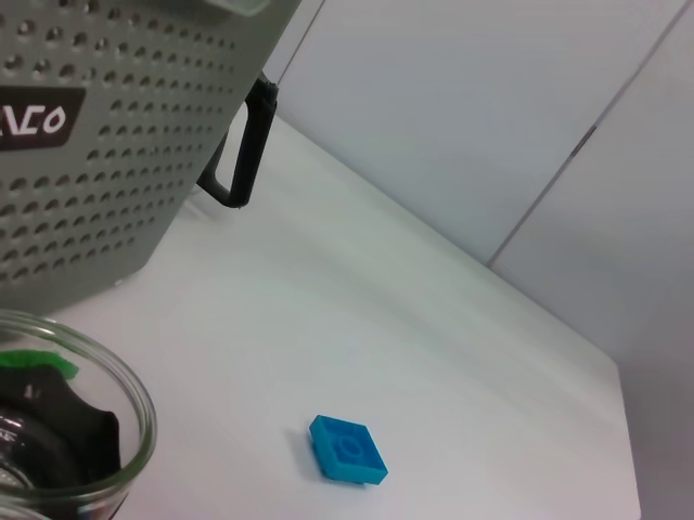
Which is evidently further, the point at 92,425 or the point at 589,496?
the point at 589,496

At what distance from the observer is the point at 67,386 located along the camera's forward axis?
0.226 meters

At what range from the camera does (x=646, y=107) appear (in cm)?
77.8

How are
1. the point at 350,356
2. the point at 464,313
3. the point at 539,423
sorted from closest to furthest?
the point at 350,356 < the point at 539,423 < the point at 464,313

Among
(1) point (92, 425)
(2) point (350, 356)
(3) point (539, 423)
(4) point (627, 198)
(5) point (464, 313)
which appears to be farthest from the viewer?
(4) point (627, 198)

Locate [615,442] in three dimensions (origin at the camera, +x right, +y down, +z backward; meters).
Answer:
(0.240, 0.156, -0.581)

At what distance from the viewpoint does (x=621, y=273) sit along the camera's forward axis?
81.7cm

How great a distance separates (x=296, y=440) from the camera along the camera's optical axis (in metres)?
0.322

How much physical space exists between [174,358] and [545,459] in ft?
0.929

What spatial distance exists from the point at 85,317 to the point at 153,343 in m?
0.034

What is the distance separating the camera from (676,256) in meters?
0.791

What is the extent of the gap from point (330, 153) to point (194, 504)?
28.29 inches

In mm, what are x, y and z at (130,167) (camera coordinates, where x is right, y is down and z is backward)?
(-83, -39, -265)

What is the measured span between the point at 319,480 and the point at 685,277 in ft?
2.119

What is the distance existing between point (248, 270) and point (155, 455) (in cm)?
20.3

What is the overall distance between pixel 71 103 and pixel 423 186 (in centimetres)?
71.0

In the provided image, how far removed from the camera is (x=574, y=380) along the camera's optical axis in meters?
0.666

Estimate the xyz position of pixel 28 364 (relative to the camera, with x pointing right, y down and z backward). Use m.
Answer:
(-0.103, 0.033, -0.222)

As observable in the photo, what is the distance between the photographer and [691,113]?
763mm

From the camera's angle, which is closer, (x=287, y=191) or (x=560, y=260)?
(x=287, y=191)

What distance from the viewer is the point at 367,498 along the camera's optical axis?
315 millimetres

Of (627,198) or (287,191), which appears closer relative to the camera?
(287,191)

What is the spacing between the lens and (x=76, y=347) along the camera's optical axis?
218 millimetres
